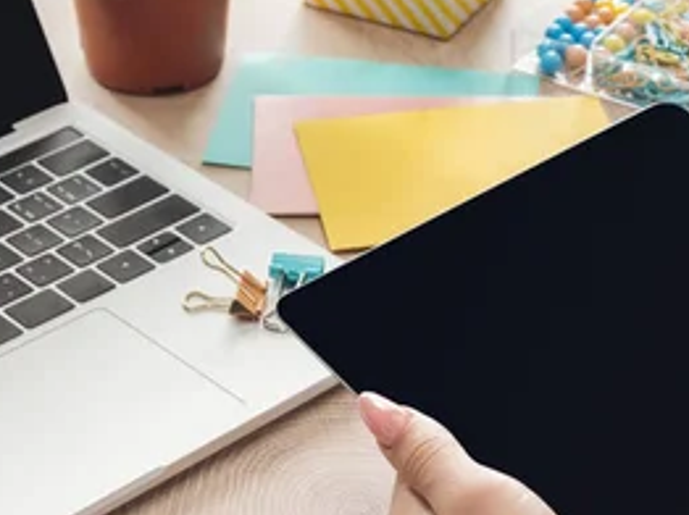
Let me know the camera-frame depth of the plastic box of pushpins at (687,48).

120.1 cm or so.

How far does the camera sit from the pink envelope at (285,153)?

Depth: 115.1 cm.

